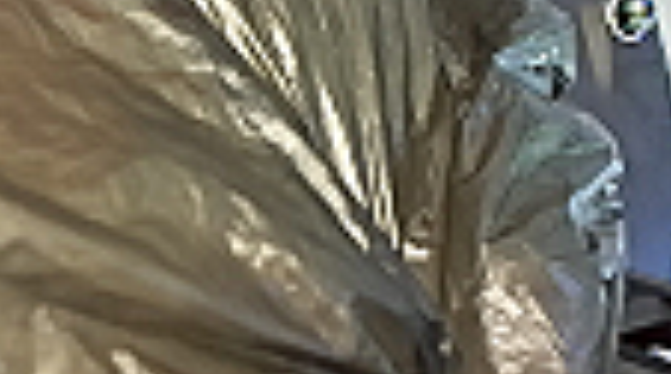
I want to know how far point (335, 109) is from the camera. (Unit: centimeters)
Roughly 13.7 cm
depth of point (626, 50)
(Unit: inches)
Roughly 22.4 in
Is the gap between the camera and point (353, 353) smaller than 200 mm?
Yes
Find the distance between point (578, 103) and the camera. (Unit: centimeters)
Roughly 53.6 cm
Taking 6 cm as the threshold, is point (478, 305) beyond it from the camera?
Yes
